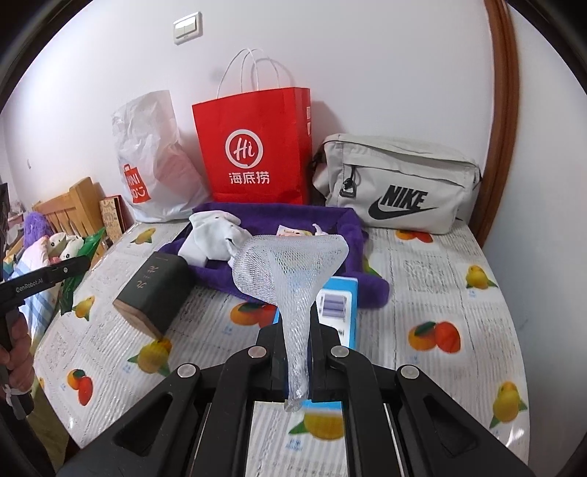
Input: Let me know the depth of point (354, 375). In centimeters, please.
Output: It's 6.4 cm away.
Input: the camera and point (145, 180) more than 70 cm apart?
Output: no
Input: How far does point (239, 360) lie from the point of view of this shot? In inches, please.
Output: Roughly 2.9 in.
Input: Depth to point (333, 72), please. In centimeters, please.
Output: 39.0 cm or so.
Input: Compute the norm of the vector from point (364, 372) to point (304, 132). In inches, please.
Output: About 17.9 in apart.
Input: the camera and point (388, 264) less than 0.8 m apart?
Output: yes
